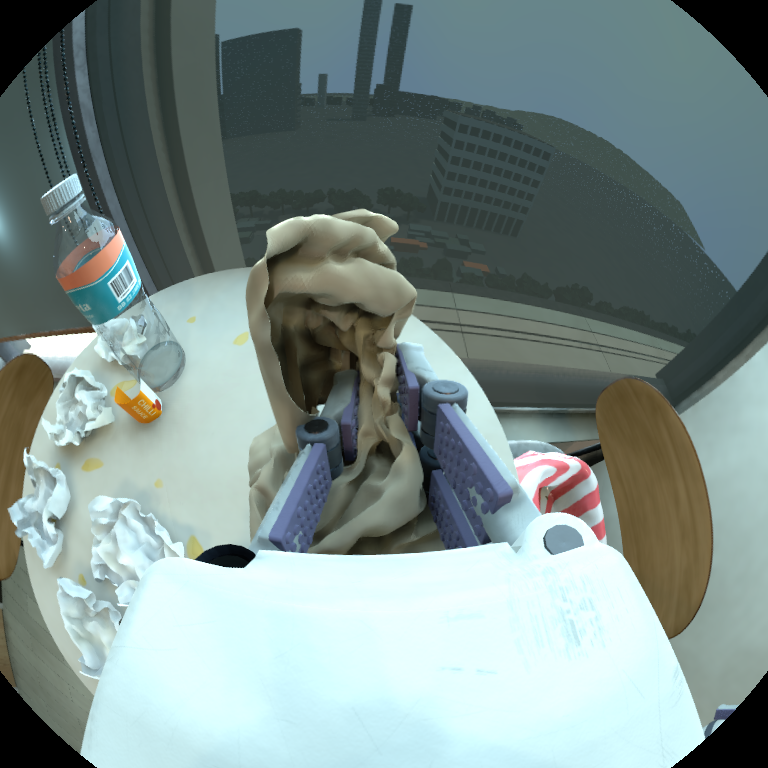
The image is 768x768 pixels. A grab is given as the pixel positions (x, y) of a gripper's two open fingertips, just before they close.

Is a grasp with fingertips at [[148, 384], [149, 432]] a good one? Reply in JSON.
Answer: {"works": true}

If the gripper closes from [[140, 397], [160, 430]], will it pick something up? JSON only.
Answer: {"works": true}

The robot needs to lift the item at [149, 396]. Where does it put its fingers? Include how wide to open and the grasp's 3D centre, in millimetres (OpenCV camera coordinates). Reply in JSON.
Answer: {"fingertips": [[128, 437], [173, 391]], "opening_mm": 68, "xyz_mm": [-228, 29, 216]}

